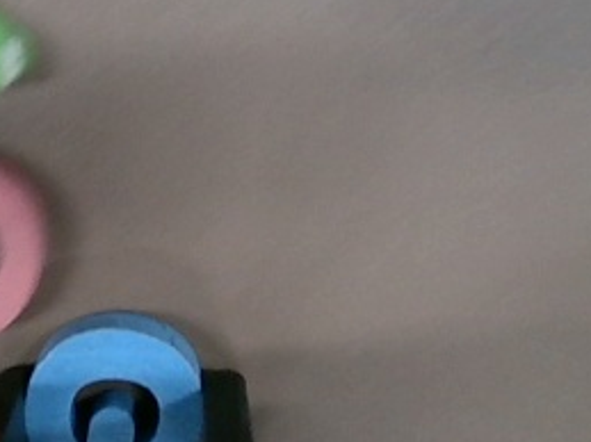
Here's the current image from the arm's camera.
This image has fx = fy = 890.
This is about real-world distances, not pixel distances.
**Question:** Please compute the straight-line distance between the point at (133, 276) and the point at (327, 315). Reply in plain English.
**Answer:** I'd say 3 centimetres.

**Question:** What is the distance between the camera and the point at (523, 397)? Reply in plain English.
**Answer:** I'd estimate 17 centimetres.

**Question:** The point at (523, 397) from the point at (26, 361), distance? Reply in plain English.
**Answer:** Best guess: 9 centimetres.

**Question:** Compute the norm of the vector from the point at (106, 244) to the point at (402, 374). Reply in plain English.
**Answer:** I get 6 centimetres.

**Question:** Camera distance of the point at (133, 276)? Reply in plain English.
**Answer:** Roughly 15 centimetres.

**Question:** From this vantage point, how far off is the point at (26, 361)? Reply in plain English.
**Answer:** Depth: 16 centimetres.

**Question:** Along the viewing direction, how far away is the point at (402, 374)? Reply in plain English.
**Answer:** It's about 16 centimetres away.

